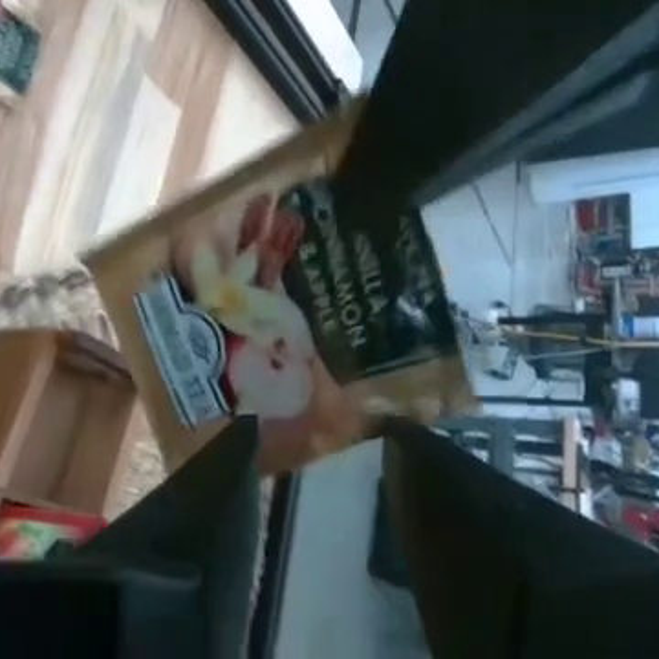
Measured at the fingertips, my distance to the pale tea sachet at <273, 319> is 2.5 cm.
